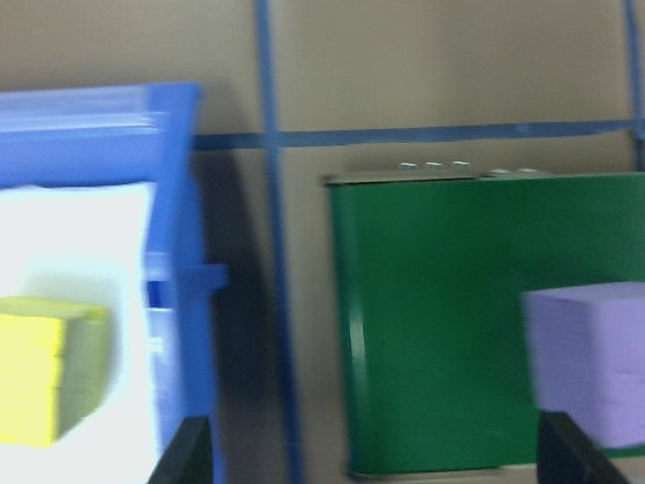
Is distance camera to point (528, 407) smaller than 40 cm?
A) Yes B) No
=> A) Yes
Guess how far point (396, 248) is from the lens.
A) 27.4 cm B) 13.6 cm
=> A) 27.4 cm
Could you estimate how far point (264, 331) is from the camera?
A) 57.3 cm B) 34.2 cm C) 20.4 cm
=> B) 34.2 cm
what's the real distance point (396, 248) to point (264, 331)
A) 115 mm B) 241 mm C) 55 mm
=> A) 115 mm
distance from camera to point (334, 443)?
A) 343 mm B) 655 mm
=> A) 343 mm
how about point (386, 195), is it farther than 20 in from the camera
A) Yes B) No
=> B) No
